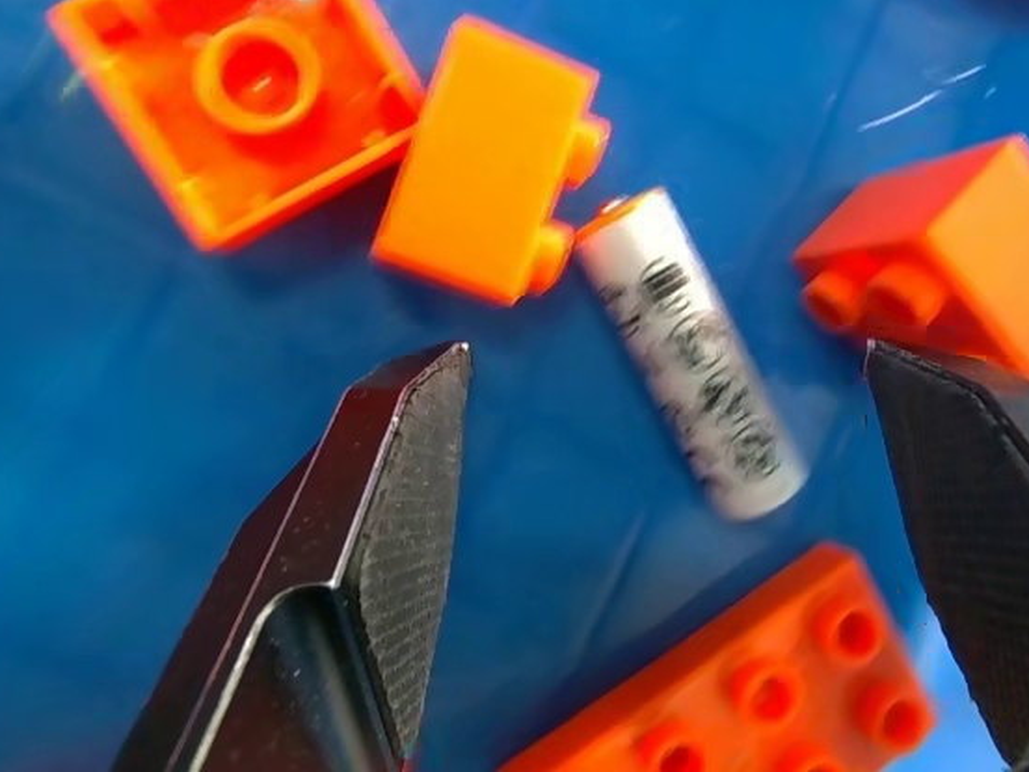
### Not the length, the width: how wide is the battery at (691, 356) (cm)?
1.5 cm

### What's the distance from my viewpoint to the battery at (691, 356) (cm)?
10.7 cm

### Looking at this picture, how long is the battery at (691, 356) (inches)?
2.0 in

